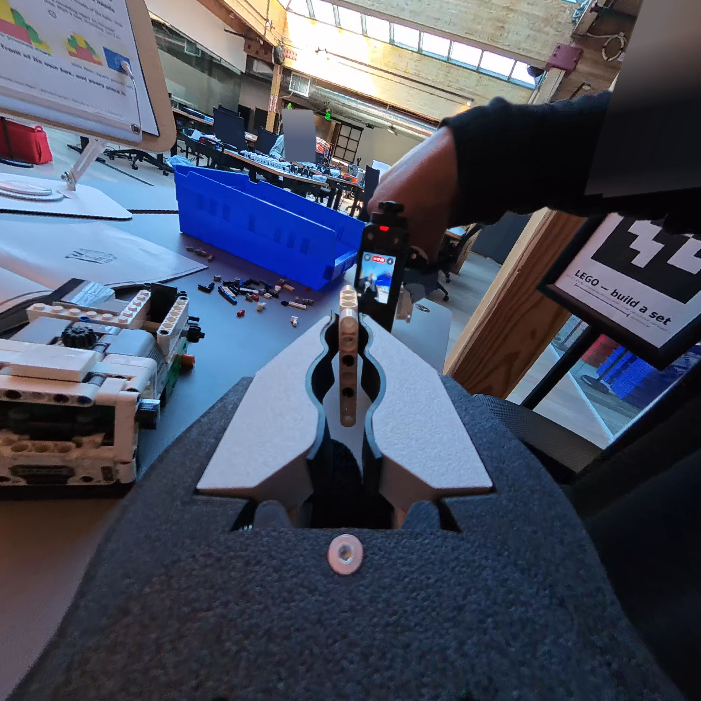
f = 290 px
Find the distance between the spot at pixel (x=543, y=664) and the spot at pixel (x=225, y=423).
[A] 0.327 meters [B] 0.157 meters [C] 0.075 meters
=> C
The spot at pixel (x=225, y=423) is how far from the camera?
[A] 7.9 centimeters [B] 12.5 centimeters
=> A
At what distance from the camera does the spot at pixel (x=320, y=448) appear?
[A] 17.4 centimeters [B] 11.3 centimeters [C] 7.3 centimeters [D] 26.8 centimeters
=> C
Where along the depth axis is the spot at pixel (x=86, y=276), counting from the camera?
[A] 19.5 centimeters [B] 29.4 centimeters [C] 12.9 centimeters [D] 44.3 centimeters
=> B
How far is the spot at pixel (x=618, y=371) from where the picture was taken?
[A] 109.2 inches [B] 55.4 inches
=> A
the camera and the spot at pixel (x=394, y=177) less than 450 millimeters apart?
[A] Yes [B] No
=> A
